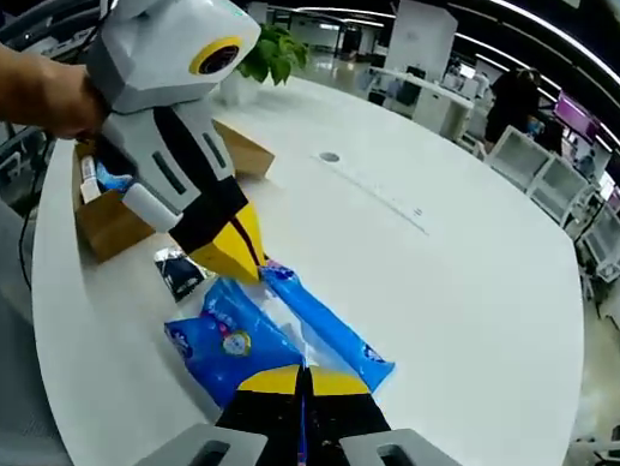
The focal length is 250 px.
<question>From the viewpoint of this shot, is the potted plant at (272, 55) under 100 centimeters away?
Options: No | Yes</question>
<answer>Yes</answer>
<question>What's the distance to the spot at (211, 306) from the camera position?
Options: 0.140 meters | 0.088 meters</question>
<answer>0.140 meters</answer>
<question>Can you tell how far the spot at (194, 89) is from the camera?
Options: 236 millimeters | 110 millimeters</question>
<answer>110 millimeters</answer>
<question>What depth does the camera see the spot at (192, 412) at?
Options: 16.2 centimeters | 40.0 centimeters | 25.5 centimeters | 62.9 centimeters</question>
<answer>16.2 centimeters</answer>
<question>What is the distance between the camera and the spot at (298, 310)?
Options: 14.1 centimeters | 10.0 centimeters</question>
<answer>14.1 centimeters</answer>
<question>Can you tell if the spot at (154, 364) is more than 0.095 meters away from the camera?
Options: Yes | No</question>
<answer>Yes</answer>
